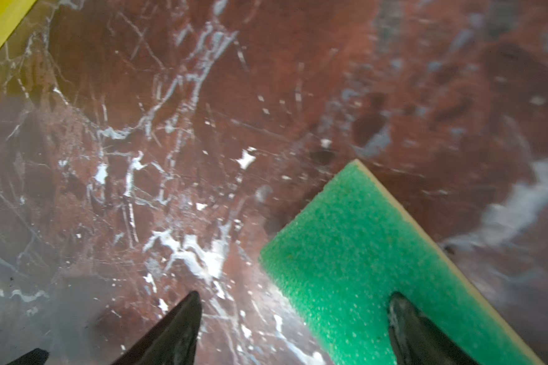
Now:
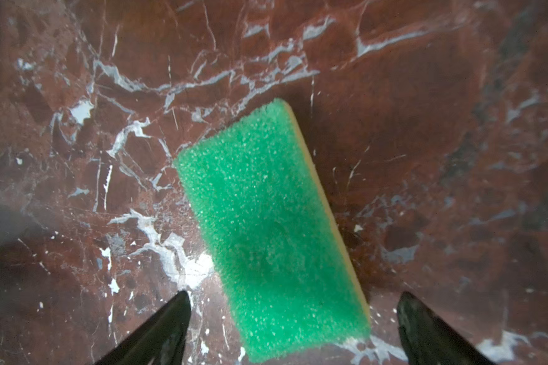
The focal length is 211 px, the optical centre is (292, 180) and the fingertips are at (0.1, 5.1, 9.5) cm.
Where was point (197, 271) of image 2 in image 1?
[216, 259]
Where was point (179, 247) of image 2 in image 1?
[194, 245]
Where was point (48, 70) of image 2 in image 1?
[76, 157]
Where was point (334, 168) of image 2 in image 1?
[280, 100]
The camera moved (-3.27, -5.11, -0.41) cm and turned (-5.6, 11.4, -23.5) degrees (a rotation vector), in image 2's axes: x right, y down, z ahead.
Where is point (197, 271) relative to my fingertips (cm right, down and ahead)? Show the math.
Same point in image 1: (216, 259)
Lens distortion: small
With the camera's turn undone = (216, 259) rotated by (5.6, -11.4, 23.5) degrees = (144, 196)
Disparity in y = 196 - 271 = -75 px
Pixels from centre = 196 - 180 = 16 px
Depth = (focal length · move down - pixels from centre · move ahead) / disparity = (211 · (-5.11) - 16 · (-0.41)) / (-75) = (-1078.21 - (-6.56)) / (-75) = -1071.65 / (-75) = 14.3 cm
Right of the camera ≈ -6.4 cm
Down from the camera ≈ 5.8 cm
Offset = (right, down, depth) - fingertips = (-6.4, 5.8, 14.3) - (0.1, 5.1, 9.5) = (-6.5, 0.7, 4.8) cm
Between the fingers? no
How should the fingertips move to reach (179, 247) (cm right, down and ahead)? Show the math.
Same point in image 1: (194, 245)
Lens distortion: small
With the camera's turn undone = (194, 245) rotated by (5.6, -11.4, 23.5) degrees = (124, 172)
Disparity in y = 172 - 247 = -75 px
Pixels from centre = 172 - 180 = -8 px
Depth = (focal length · move down - pixels from centre · move ahead) / disparity = (211 · (-5.11) - (-8) · (-0.41)) / (-75) = (-1078.21 - 3.28) / (-75) = -1081.49 / (-75) = 14.4 cm
Right of the camera ≈ -7.7 cm
Down from the camera ≈ 4.3 cm
Offset = (right, down, depth) - fingertips = (-7.7, 4.3, 14.4) - (0.1, 5.1, 9.5) = (-7.8, -0.8, 4.9) cm
Between the fingers? no
